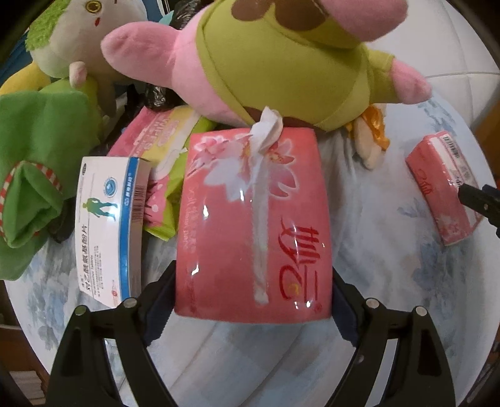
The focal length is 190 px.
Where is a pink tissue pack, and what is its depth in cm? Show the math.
Position in the image: (254, 250)
Edge pixels: (179, 224), (329, 226)
Apparent size = √((329 − 179)² + (226 − 224)²) = 150 px
Real size ≈ 7.4 cm
Distance = focal length × real size / apparent size = 190 × 7.4 / 150 = 9.4 cm
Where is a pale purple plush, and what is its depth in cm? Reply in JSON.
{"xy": [155, 62], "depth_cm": 8.7}
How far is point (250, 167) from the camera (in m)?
0.096
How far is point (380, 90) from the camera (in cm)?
8.5
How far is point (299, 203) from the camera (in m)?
0.091
